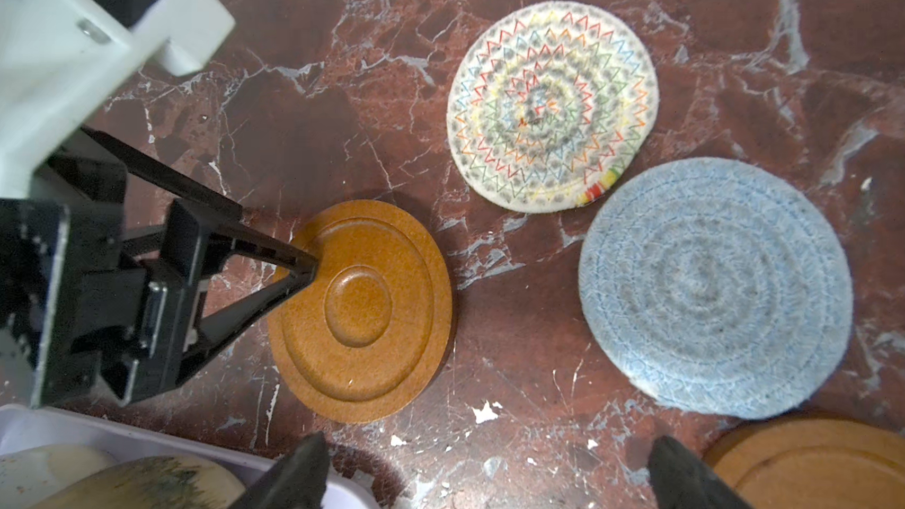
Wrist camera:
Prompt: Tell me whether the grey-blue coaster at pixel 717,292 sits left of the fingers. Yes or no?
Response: No.

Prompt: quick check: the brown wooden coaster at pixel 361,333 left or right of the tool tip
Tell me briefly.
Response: Left, judging by the image.

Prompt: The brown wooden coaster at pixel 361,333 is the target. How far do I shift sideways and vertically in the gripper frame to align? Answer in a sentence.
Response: It's 69 millimetres left and 38 millimetres down.

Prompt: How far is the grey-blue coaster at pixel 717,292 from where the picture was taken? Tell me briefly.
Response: About 157 millimetres from the camera.

